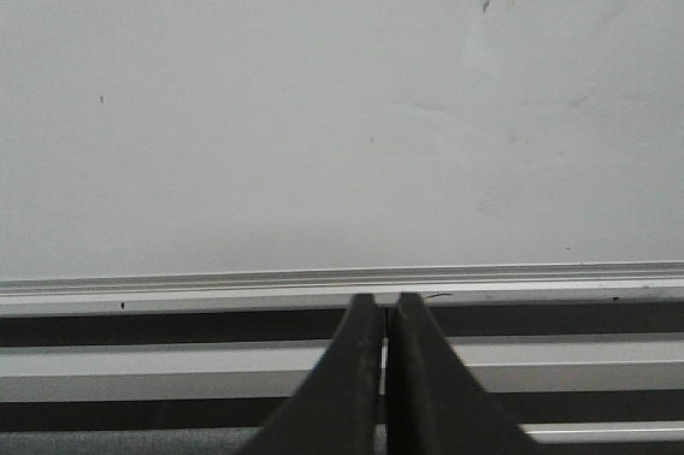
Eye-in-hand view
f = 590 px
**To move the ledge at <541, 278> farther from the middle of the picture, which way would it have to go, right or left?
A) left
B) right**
B)

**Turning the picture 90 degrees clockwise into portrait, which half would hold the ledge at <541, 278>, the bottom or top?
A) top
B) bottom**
B)

